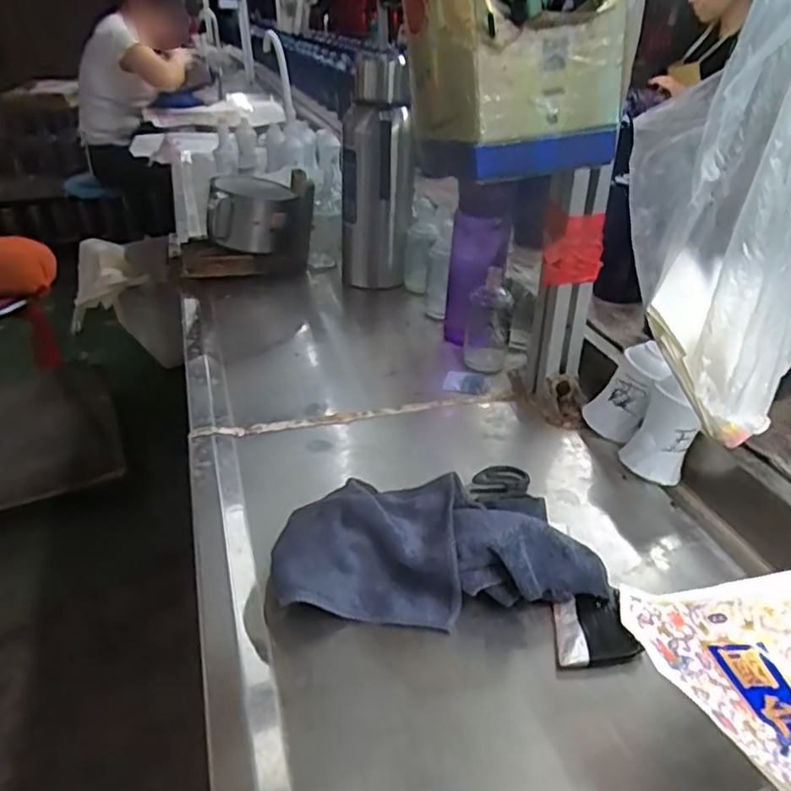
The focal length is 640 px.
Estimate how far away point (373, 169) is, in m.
0.903
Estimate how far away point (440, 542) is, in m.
0.462
